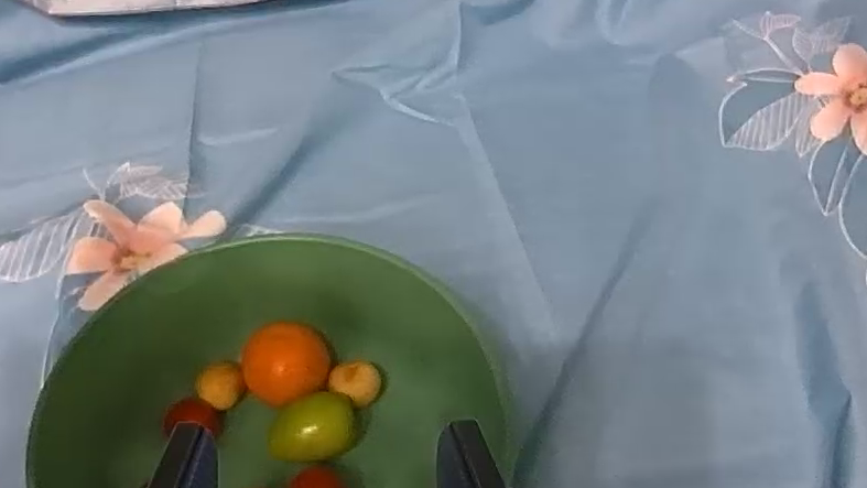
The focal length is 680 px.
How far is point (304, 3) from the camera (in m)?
0.606
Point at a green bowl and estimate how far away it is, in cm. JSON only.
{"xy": [138, 356], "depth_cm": 33.3}
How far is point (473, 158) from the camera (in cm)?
46.7
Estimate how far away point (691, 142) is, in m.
0.467
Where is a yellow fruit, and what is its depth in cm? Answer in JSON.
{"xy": [358, 381], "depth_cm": 33.6}
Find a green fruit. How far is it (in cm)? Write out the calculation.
Location: (310, 431)
Edges: (270, 427), (355, 427)
Size in pixels = 355 - 270 = 85 px
Actual size: about 4.1 cm
Depth = focal length * actual size / size in pixels = 680 * 4.1 / 85 = 32.8 cm
